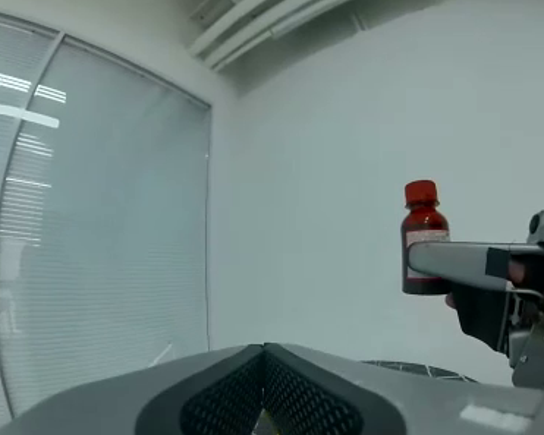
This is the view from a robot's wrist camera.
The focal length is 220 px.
Q: Tell me if the spot at 233,254 is beyond 1000 millimeters from the camera.
A: Yes.
Q: The spot at 263,284 and the spot at 315,322: which one is nearer to the camera?
A: The spot at 315,322.
Q: Find out if the spot at 122,177 is farther than 550 millimeters from the camera
A: Yes.
